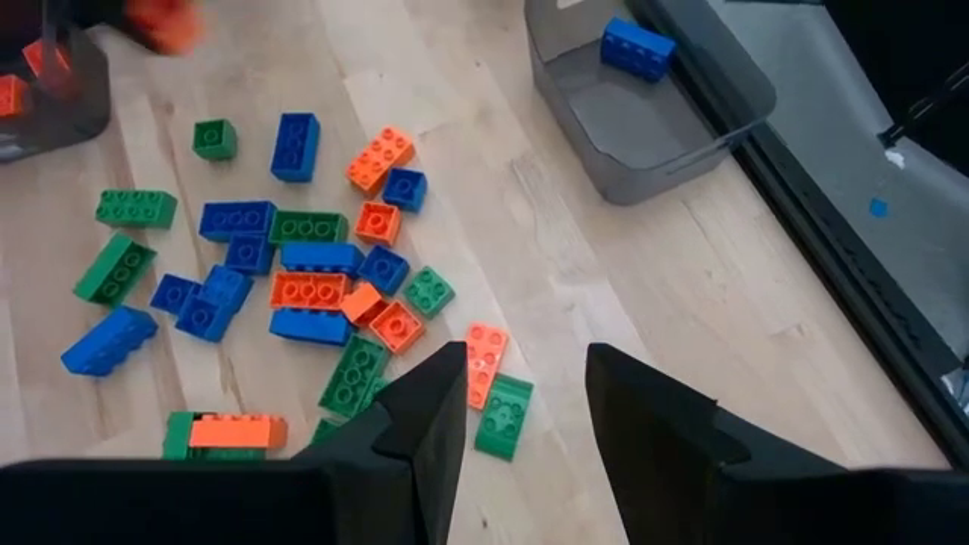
Q1. how far ahead along the gripper direction is the orange brick located at (388, 152)
Answer in centimetres. Use a full sentence.
A1. The axial distance from the jaws to the orange brick located at (388, 152) is 37.2 centimeters.

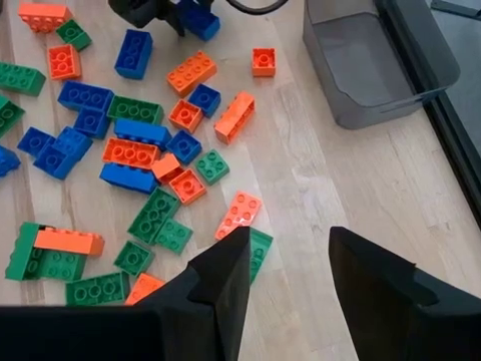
Q2. how far ahead along the gripper direction is the orange brick located at (197, 68)
Answer in centimetres. Use a full sentence.
A2. The axial distance from the jaws to the orange brick located at (197, 68) is 37.1 centimeters.

